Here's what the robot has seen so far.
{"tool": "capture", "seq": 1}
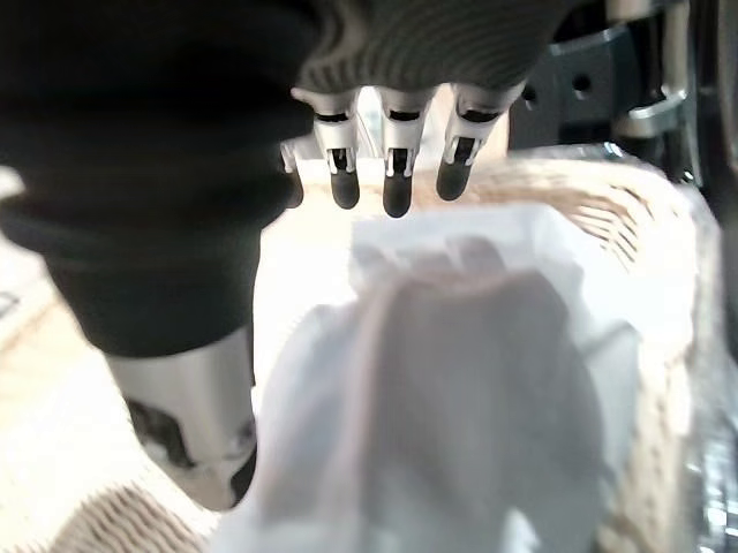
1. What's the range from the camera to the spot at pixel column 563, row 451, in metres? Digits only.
0.150
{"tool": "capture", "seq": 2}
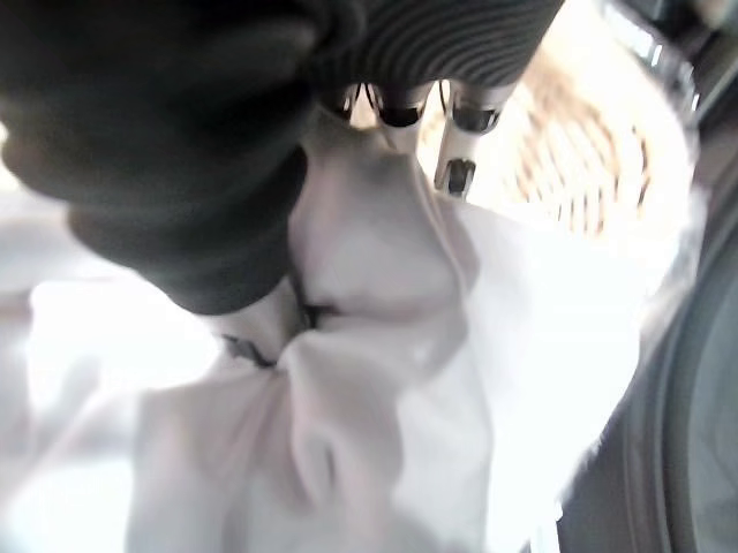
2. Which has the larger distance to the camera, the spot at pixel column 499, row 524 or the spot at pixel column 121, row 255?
spot at pixel column 499, row 524
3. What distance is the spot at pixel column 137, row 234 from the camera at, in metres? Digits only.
0.065
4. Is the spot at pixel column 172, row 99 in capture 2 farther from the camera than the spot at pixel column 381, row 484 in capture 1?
No.
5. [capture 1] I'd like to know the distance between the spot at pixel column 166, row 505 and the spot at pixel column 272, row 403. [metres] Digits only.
0.078
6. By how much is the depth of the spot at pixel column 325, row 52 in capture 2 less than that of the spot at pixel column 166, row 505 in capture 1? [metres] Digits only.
0.137
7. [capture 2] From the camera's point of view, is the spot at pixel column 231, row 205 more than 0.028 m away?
Yes.
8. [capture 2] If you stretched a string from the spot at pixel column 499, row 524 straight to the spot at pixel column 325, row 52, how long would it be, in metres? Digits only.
0.114
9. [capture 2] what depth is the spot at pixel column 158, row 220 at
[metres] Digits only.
0.062
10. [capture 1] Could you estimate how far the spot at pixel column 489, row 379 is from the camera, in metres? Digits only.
0.171
